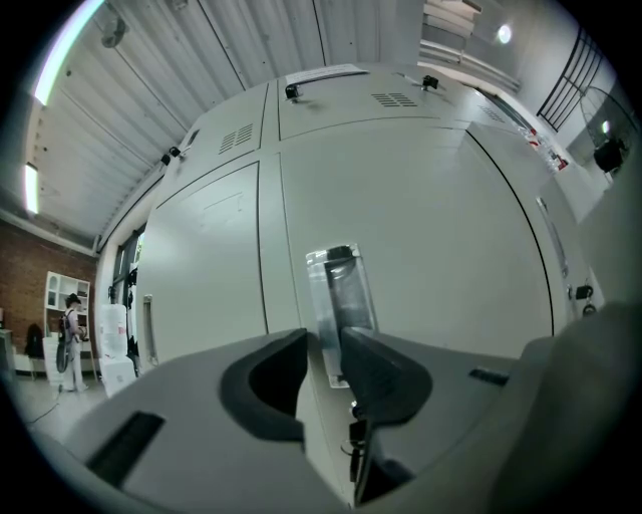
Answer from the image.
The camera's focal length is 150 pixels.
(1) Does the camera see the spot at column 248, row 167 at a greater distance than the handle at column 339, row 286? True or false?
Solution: true
